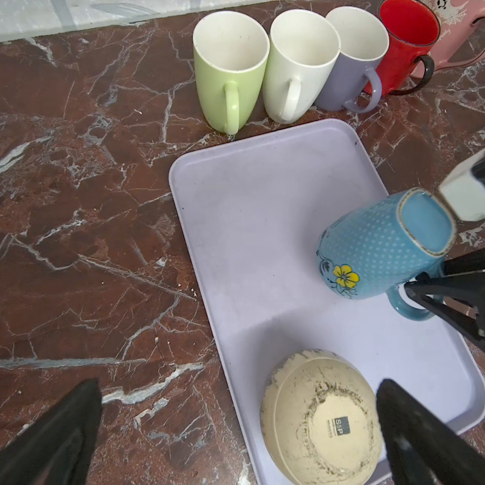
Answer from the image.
- TCP lateral offset to the tray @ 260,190: 1.1 inches to the right
- lateral correction for the handle @ 425,57: Right
- the blue mug side-to-side offset from the fingertips: 4.8 inches to the right
- forward gap from fingertips along the approach axis to the blue mug: 5.2 inches
- forward gap from fingertips along the approach axis to the handle @ 425,57: 13.9 inches
- the handle @ 425,57 vertical offset from gripper line, tool frame: 5.1 inches up
